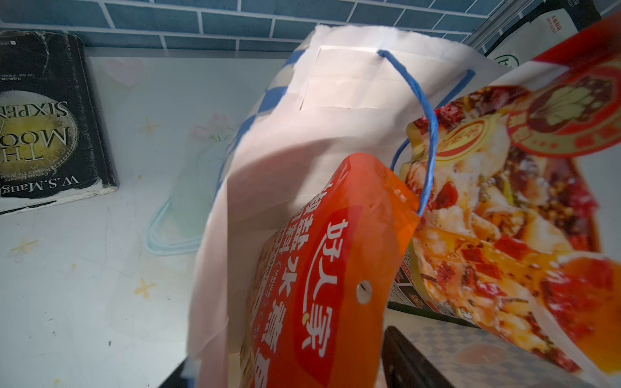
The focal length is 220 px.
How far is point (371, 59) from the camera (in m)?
0.130
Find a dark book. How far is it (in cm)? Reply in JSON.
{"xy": [55, 160], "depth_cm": 25.9}
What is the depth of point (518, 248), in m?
0.110
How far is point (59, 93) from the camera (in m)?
0.277
